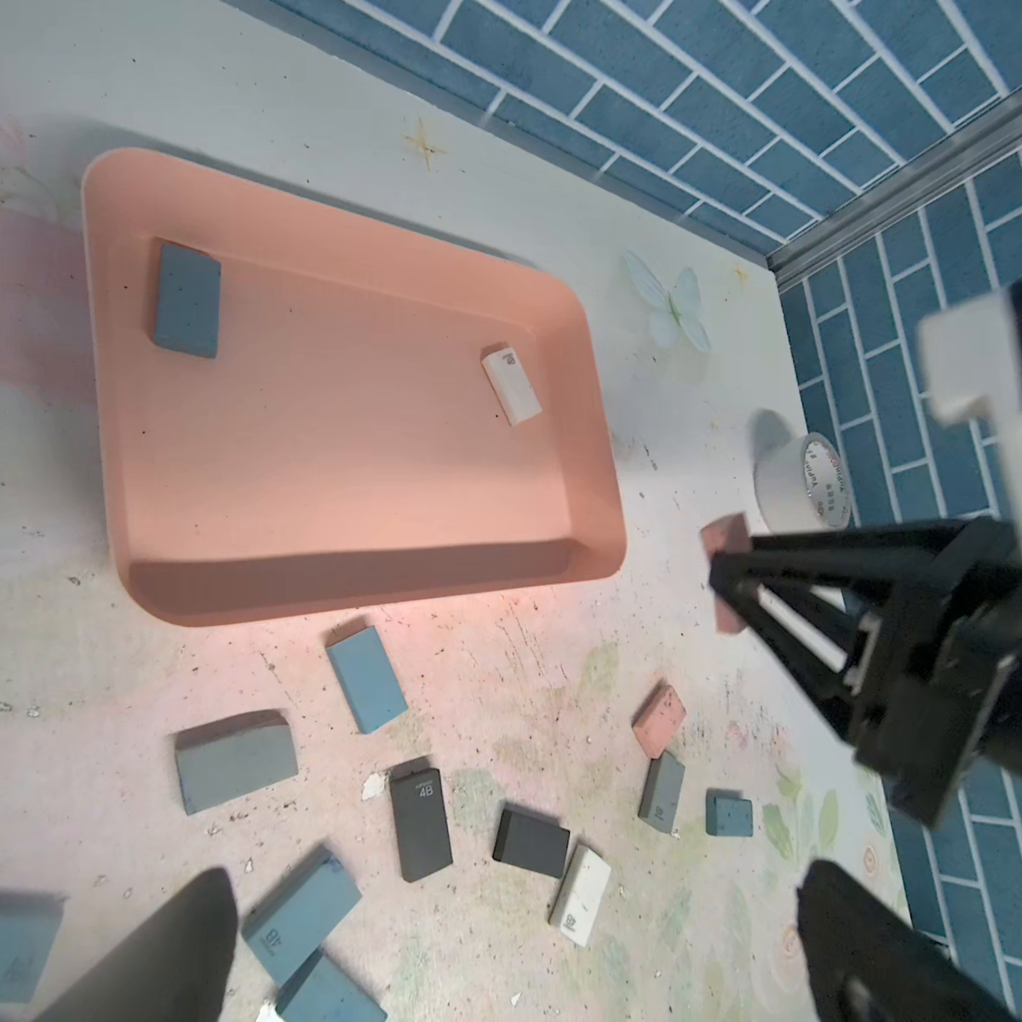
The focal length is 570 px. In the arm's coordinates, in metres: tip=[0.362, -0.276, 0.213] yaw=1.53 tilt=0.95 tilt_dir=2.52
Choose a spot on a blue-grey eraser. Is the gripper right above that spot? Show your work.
Blue-grey eraser: pixel (294, 921)
Going straight down, the gripper lands at: (240, 781)
Offset right in the picture ≈ 0.028 m
Offset up in the picture ≈ -0.053 m
Picture right, in the arm's axes = (cos(yaw), sin(yaw)) = (cos(1.53), sin(1.53)) = (0.041, 0.999)
Picture up, in the arm's axes = (-sin(yaw), cos(yaw)) = (-0.999, 0.041)
Move = offset right * picture right + offset up * picture up = 0.028 * (0.041, 0.999) + (-0.053) * (-0.999, 0.041) = (0.054, 0.026) m
New position = tip + move = (0.362, -0.276) + (0.054, 0.026) = (0.416, -0.250) m
Distance to move = sqrt(0.054^2 + 0.026^2) = 0.060 m
Lined up (within 0.02 m)? 0.060 >= 0.02, so no
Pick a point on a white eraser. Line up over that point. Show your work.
White eraser: pixel (510, 385)
Going straight down, the gripper lands at: (240, 781)
Offset right in the picture ≈ 0.136 m
Offset up in the picture ≈ 0.220 m
Picture right, in the arm's axes = (cos(yaw), sin(yaw)) = (cos(1.53), sin(1.53)) = (0.041, 0.999)
Picture up, in the arm's axes = (-sin(yaw), cos(yaw)) = (-0.999, 0.041)
Move = offset right * picture right + offset up * picture up = 0.136 * (0.041, 0.999) + 0.220 * (-0.999, 0.041) = (-0.214, 0.145) m
New position = tip + move = (0.362, -0.276) + (-0.214, 0.145) = (0.148, -0.131) m
Distance to move = sqrt((-0.214)^2 + 0.145^2) = 0.258 m
Already lined up (within 0.02 m)? 0.258 >= 0.02, so no
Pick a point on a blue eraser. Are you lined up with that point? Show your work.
Blue eraser: pixel (192, 274)
Going straight down, the gripper lands at: (240, 781)
Offset right in the picture ≈ -0.048 m
Offset up in the picture ≈ 0.211 m
Picture right, in the arm's axes = (cos(yaw), sin(yaw)) = (cos(1.53), sin(1.53)) = (0.041, 0.999)
Picture up, in the arm's axes = (-sin(yaw), cos(yaw)) = (-0.999, 0.041)
Move = offset right * picture right + offset up * picture up = -0.048 * (0.041, 0.999) + 0.211 * (-0.999, 0.041) = (-0.213, -0.039) m
New position = tip + move = (0.362, -0.276) + (-0.213, -0.039) = (0.149, -0.315) m
Distance to move = sqrt((-0.213)^2 + (-0.039)^2) = 0.217 m
Lined up (within 0.02 m)? 0.217 >= 0.02, so no
